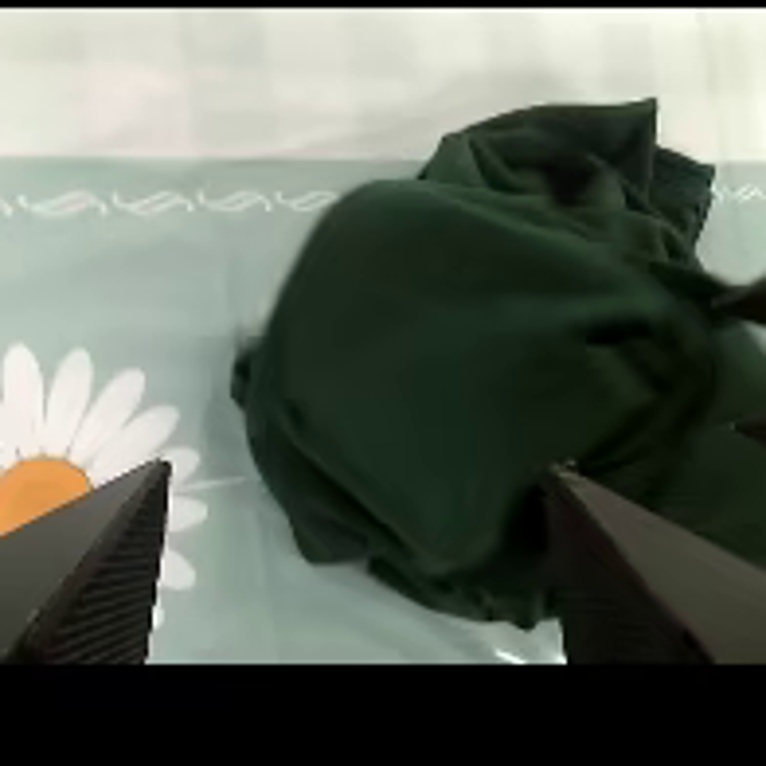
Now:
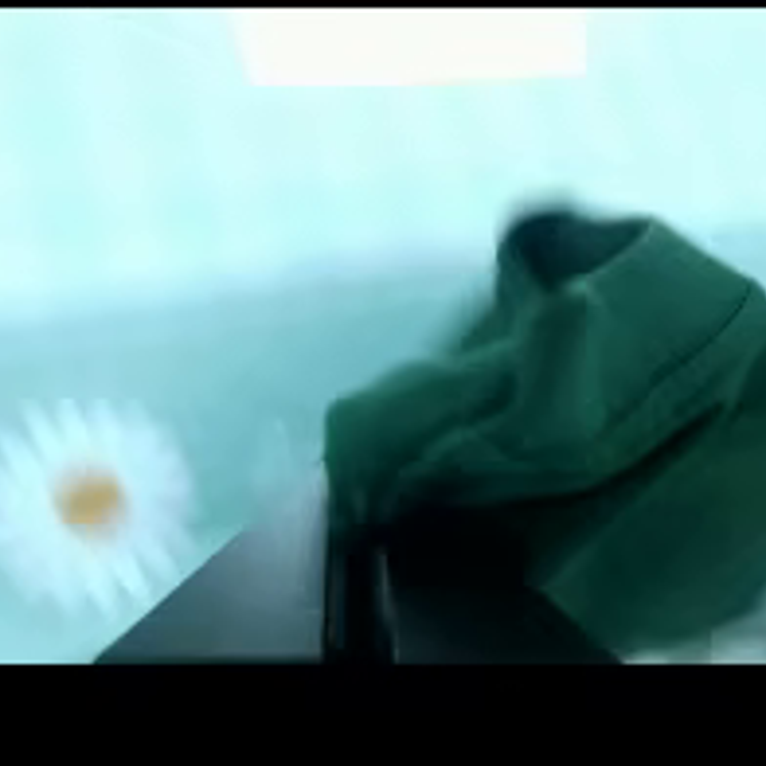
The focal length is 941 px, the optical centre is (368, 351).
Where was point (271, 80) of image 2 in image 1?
out of view
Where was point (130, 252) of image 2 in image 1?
[93, 73]
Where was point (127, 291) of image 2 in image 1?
[83, 137]
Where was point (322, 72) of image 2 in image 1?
out of view
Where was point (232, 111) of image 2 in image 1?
out of view
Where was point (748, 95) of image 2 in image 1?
out of view
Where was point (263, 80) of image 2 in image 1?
out of view
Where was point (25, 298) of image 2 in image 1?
out of view
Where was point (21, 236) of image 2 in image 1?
out of view
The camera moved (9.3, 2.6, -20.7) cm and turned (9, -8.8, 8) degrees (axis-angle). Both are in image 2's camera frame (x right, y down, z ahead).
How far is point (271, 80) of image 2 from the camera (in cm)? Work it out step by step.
In image 1: out of view, so can't triangulate
Estimated depth ≈ 68.4 cm
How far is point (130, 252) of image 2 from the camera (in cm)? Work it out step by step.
In image 1: (93, 73)
Lens distortion: small
Without the rotation = (93, 73) rotated by (-9, 8.8, -8) degrees = (226, 262)
Parallax in x = 226 - 130 = 96 px
Pixels from centre = 226 - 368 = -142 px
Depth = (focal length × move right - pixels from centre × move ahead) / parallax = (941 × 9.3 - (-142) × (-20.7)) / 96 = (8751.3 - 2939.4) / 96 = 5811.9 / 96 = 60.5 cm
